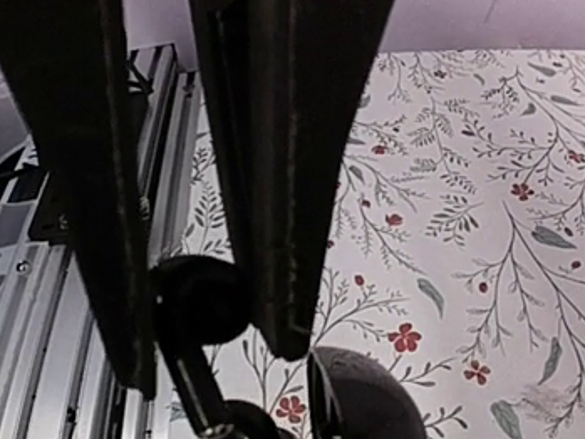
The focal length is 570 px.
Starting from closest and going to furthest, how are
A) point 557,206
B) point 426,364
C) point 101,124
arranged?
point 101,124 → point 426,364 → point 557,206

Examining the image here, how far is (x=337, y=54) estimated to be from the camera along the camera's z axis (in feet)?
0.217

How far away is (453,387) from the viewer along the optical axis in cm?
29.0

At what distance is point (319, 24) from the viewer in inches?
2.51

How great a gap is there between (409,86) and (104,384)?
377mm

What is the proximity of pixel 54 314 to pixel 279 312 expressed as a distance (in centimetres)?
30.8

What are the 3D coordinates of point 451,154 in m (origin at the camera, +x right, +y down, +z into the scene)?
(0.125, -0.052, 0.439)

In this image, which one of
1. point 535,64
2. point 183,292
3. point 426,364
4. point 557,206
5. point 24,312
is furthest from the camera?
point 535,64

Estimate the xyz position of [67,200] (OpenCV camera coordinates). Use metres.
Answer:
(-0.026, -0.003, 0.064)

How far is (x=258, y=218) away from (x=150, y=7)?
60.3 centimetres

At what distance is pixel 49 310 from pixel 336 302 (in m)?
0.185

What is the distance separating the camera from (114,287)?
69 millimetres

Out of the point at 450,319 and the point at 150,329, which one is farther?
the point at 450,319

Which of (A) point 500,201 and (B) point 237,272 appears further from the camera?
(A) point 500,201

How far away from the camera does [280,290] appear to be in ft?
0.256

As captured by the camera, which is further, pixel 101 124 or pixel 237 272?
pixel 237 272

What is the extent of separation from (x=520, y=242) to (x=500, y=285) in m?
0.045

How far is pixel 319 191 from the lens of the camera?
0.073 metres

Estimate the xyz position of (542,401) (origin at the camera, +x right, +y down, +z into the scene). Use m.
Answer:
(0.137, 0.095, 0.278)

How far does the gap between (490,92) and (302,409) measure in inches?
14.15

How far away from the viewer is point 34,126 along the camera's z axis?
0.193 feet

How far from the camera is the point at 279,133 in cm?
6.9

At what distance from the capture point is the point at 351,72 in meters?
0.067
